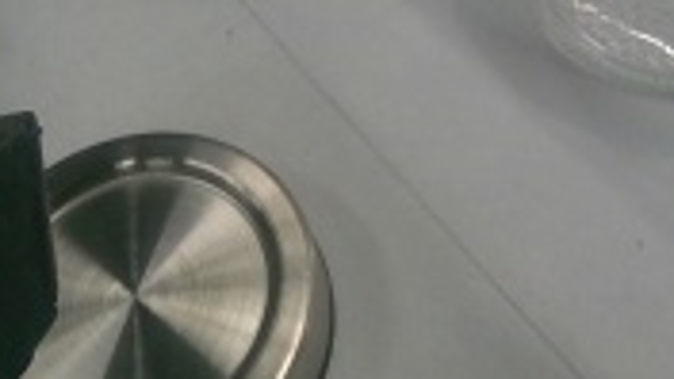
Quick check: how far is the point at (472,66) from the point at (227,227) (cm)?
7.5 cm

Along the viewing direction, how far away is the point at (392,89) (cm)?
20.2 cm

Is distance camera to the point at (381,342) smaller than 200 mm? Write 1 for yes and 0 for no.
1

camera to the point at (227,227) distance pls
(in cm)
16.9 cm

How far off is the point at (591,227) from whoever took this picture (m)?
0.178 m

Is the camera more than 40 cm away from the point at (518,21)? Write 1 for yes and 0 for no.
0

